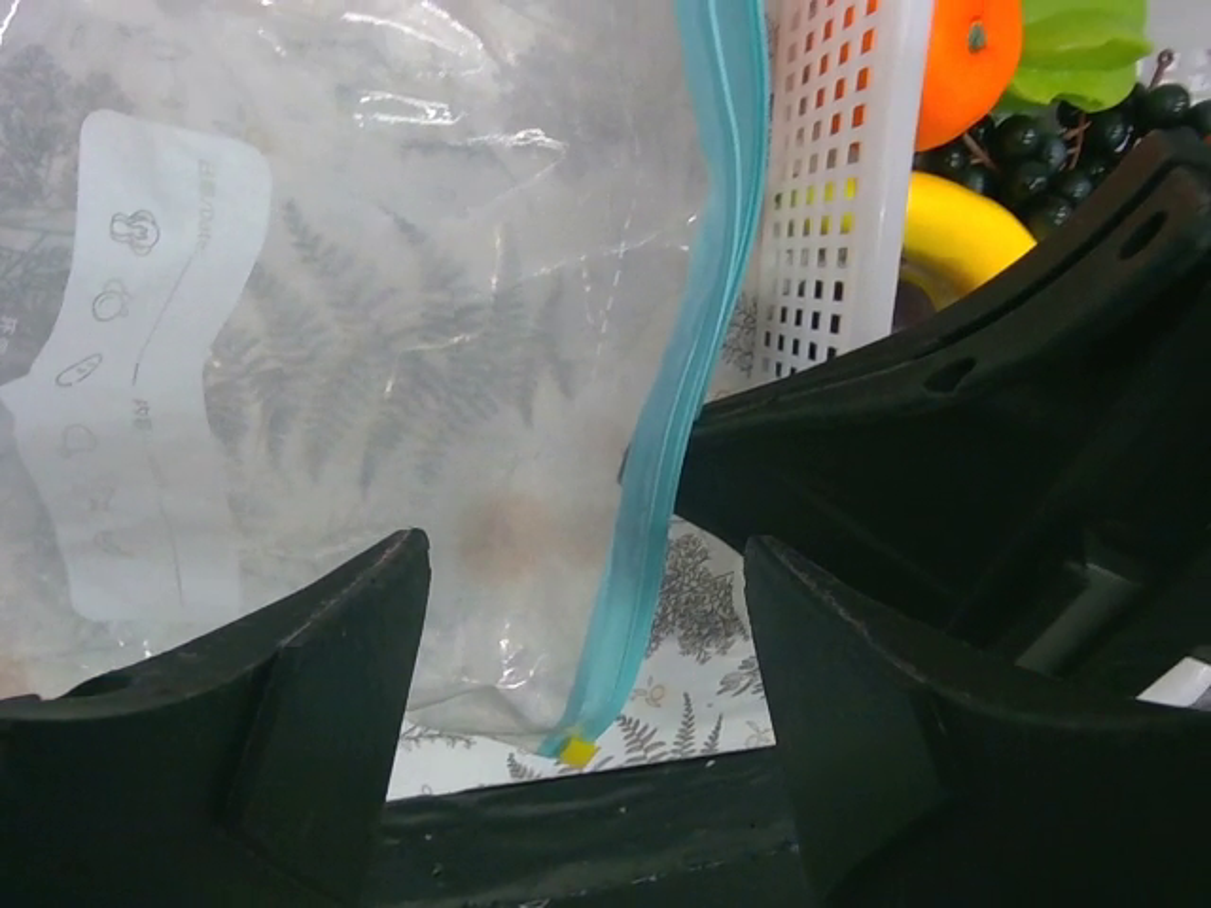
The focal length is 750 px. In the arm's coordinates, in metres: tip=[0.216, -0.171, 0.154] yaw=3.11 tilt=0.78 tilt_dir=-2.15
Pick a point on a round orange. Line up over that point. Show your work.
Round orange: at (973, 33)
Going straight down, the gripper lands at: (413, 430)
Offset right in the picture ≈ 0.181 m
Offset up in the picture ≈ 0.137 m
Picture right, in the arm's axes = (cos(yaw), sin(yaw)) = (cos(3.11), sin(3.11)) = (-1.000, 0.032)
Picture up, in the arm's axes = (-sin(yaw), cos(yaw)) = (-0.032, -1.000)
Move = offset right × picture right + offset up × picture up = 0.181 × (-1.000, 0.032) + 0.137 × (-0.032, -1.000) = (-0.185, -0.131) m
Target = tip + move = (0.216, -0.171) + (-0.185, -0.131) = (0.031, -0.302) m
Length of the move = √((-0.185)² + (-0.131)²) = 0.227 m
Lined up to begin with (within 0.02 m)? 0.227 ≥ 0.02, so no
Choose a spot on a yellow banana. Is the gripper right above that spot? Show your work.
Yellow banana: at (960, 237)
Going straight down, the gripper lands at: (413, 430)
Offset right in the picture ≈ 0.212 m
Offset up in the picture ≈ 0.071 m
Picture right, in the arm's axes = (cos(yaw), sin(yaw)) = (cos(3.11), sin(3.11)) = (-1.000, 0.032)
Picture up, in the arm's axes = (-sin(yaw), cos(yaw)) = (-0.032, -1.000)
Move = offset right × picture right + offset up × picture up = 0.212 × (-1.000, 0.032) + 0.071 × (-0.032, -1.000) = (-0.214, -0.064) m
Target = tip + move = (0.216, -0.171) + (-0.214, -0.064) = (0.002, -0.235) m
Length of the move = √((-0.214)² + (-0.064)²) = 0.223 m
Lined up (within 0.02 m)? 0.223 ≥ 0.02, so no
